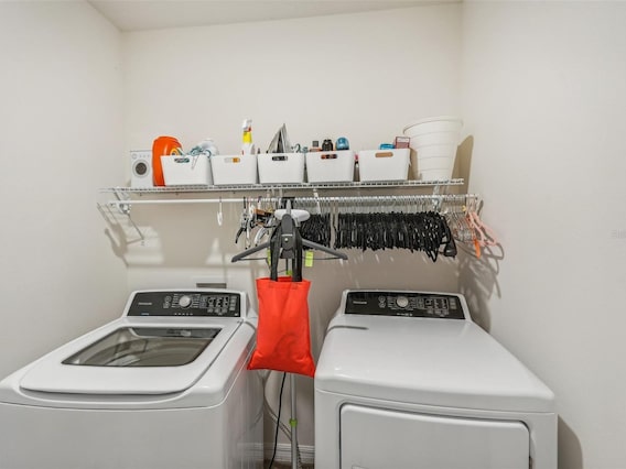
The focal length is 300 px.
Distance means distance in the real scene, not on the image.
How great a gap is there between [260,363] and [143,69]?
1.92m

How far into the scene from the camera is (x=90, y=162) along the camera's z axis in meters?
1.60

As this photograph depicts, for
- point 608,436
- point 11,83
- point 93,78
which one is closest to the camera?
point 608,436

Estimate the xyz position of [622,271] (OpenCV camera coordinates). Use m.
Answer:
(0.75, 0.09, 0.77)

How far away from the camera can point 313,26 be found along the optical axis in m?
1.79

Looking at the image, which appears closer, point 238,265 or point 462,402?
point 462,402

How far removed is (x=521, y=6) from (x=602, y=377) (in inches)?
49.9

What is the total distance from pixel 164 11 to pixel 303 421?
8.37 ft

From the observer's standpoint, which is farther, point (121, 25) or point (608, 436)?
point (121, 25)

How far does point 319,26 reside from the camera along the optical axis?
1.79 metres

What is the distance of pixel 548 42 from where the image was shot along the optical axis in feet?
3.36

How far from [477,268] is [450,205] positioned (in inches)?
14.7

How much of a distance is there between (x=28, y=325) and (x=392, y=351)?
151 centimetres

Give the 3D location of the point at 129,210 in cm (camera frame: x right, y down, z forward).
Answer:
(-115, -15, 182)

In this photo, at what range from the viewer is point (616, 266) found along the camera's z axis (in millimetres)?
783

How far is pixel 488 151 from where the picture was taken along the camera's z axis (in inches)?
56.7

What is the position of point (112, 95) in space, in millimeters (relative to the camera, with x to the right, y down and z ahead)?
(-1221, -848, 1769)

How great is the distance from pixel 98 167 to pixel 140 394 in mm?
1354

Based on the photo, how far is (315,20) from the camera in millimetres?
1791

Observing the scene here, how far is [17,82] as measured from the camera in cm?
119

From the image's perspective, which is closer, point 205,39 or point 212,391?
point 212,391

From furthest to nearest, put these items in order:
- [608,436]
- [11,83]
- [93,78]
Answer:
[93,78] → [11,83] → [608,436]

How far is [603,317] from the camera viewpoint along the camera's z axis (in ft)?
2.69
